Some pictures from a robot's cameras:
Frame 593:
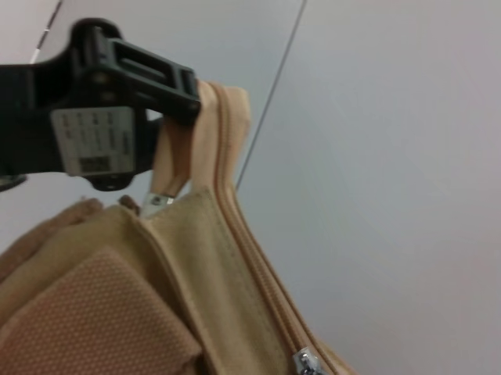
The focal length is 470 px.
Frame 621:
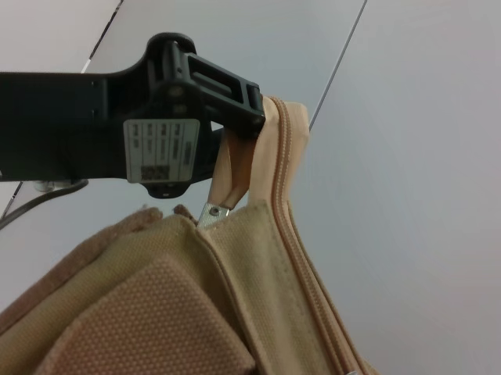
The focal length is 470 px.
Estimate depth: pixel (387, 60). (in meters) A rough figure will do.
0.52
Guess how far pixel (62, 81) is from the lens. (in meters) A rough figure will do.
0.20
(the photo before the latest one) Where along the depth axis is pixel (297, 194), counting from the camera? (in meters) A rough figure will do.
0.48
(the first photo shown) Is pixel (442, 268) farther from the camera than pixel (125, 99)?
Yes.
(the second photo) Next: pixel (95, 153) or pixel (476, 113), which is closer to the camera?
pixel (95, 153)
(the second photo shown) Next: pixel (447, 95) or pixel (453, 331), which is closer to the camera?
pixel (453, 331)
